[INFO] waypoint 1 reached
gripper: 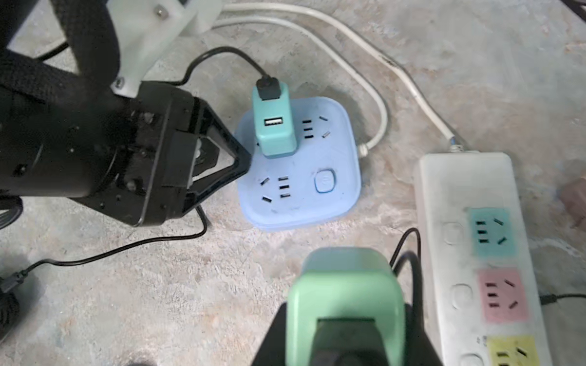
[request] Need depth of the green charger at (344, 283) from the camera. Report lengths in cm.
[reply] 7.4 cm
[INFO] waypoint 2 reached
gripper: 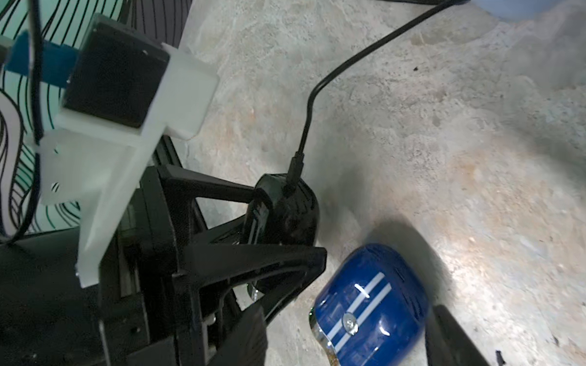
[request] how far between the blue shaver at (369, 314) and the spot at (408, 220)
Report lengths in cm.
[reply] 5.1 cm
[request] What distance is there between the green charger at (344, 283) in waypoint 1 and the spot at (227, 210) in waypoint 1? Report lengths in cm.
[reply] 22.0 cm
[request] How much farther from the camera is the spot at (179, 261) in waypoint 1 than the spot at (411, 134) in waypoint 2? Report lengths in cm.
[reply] 10.6 cm
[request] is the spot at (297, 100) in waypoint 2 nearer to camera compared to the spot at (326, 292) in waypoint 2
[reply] no
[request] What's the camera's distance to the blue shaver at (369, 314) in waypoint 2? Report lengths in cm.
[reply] 17.4 cm
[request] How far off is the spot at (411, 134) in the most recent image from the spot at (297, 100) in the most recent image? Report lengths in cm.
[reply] 10.7 cm
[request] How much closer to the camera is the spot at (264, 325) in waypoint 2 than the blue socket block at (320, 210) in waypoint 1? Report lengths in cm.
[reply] 14.2 cm
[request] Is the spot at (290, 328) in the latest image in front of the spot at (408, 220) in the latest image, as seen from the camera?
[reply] no
